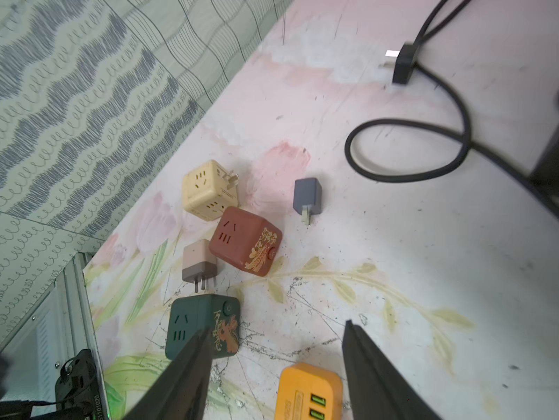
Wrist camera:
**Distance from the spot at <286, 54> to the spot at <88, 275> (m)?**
0.546

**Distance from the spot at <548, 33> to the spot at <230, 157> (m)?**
0.399

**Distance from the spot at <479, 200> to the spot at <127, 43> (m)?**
0.527

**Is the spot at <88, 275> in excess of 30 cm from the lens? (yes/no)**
Yes.

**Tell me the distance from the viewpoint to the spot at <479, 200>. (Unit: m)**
0.220

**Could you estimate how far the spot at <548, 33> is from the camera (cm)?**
24.4

